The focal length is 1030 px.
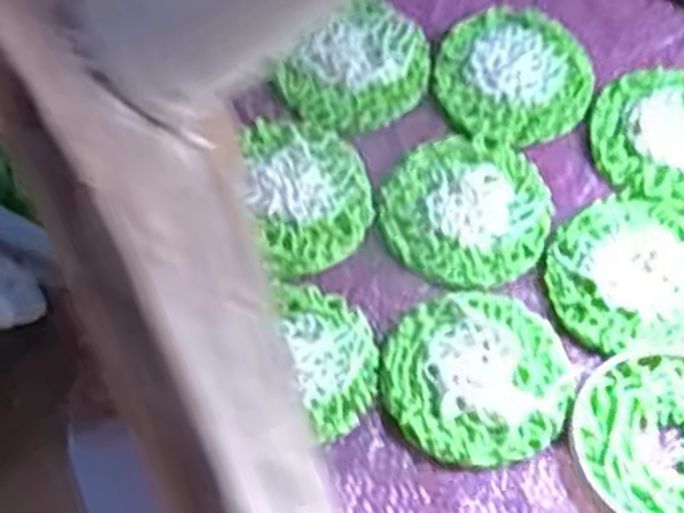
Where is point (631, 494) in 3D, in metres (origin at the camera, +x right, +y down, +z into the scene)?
(0.118, 0.097, 0.419)

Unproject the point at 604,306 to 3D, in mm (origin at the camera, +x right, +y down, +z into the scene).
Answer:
(118, 22, 462)

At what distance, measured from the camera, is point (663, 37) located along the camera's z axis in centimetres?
54.5

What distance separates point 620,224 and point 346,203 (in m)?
0.129

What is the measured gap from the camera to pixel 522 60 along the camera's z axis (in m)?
0.526

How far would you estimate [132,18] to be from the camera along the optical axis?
179mm

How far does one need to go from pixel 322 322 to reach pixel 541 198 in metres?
0.125

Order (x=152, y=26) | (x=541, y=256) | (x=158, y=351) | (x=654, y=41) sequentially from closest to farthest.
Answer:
(x=158, y=351) < (x=152, y=26) < (x=541, y=256) < (x=654, y=41)

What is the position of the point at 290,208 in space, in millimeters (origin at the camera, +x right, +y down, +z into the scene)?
(-24, -22, 476)

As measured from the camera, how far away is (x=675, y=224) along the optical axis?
0.489 m

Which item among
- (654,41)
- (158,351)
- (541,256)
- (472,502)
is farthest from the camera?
(654,41)

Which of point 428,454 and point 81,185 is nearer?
point 81,185

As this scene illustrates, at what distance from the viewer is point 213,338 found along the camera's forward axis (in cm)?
16.5

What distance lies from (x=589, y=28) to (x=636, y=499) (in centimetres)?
25.8

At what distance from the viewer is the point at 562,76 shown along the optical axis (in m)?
0.523

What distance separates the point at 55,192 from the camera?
0.533 feet

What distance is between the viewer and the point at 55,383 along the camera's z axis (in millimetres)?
630

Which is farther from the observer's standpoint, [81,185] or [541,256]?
[541,256]

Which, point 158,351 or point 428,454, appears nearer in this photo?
point 158,351

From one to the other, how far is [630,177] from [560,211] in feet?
0.141

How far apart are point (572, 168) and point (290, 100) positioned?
14.3cm

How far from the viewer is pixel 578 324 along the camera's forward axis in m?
0.461

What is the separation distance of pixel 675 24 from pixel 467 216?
172mm
